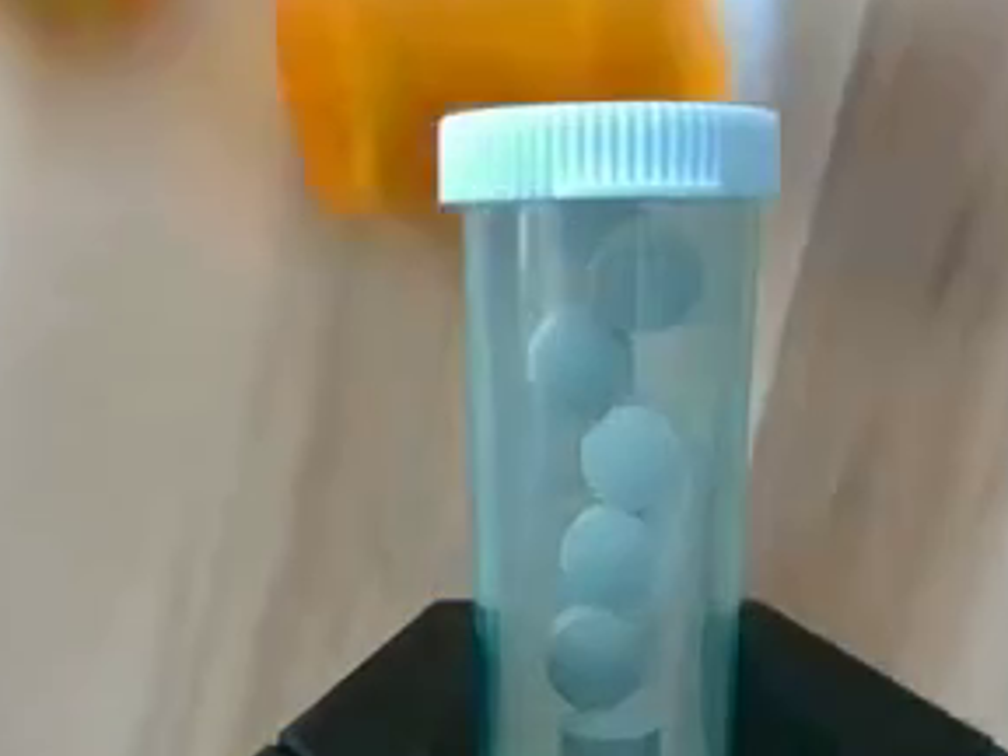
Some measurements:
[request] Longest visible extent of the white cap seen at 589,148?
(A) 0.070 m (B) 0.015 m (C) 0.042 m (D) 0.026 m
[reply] (D)
